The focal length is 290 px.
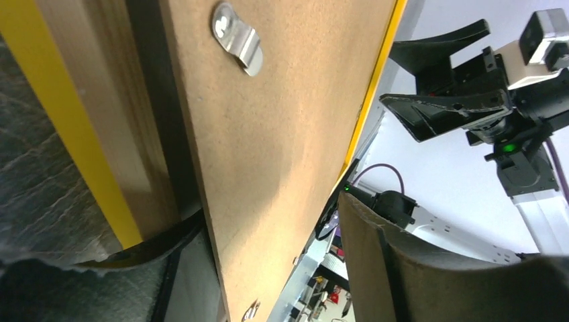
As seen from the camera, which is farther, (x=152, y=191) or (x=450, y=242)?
(x=450, y=242)

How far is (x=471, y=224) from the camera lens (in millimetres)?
849

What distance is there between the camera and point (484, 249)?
0.519 m

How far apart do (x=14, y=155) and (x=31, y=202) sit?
15 mm

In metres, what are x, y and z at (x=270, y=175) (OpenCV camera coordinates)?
(-0.009, 0.006, 0.143)

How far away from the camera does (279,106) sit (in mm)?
122

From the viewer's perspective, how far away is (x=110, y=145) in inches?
3.02

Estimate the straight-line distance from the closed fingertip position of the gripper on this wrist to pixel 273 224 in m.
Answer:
0.037

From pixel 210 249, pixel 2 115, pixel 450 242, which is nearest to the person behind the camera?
pixel 2 115

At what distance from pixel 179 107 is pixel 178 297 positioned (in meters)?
0.053

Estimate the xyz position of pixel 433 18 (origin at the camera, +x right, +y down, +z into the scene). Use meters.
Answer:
(0.301, -0.302, 0.604)

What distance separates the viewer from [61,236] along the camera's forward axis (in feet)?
0.294

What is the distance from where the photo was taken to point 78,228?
94 mm

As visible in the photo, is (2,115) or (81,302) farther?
(2,115)

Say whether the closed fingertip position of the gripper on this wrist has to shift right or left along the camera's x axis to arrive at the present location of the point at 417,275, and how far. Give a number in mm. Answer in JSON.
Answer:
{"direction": "right", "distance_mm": 28}

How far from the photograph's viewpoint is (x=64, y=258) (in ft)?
0.310

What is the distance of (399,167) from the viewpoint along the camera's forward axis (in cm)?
86.9

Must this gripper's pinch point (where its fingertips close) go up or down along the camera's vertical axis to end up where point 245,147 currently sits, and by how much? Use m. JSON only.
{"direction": "up", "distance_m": 0.023}

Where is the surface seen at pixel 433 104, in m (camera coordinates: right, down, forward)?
(0.159, -0.063, 0.319)

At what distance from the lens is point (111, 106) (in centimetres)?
7.2

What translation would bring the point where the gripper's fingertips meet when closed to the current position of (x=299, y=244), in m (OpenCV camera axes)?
(0.013, 0.069, 0.158)

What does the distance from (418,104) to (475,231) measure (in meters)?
0.714

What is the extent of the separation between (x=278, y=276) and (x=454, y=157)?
0.683m

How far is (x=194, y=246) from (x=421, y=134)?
33.6 cm

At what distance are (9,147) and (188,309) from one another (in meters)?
0.059

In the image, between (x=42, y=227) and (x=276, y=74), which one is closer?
(x=42, y=227)

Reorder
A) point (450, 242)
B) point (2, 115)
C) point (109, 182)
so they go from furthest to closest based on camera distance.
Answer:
point (450, 242), point (109, 182), point (2, 115)
